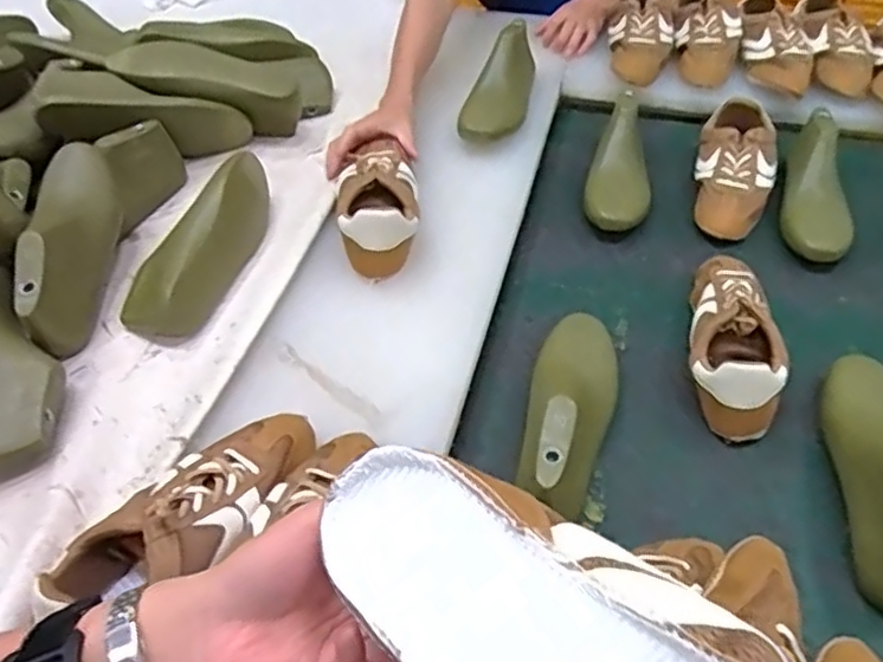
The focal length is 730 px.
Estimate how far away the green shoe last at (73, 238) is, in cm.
81.1
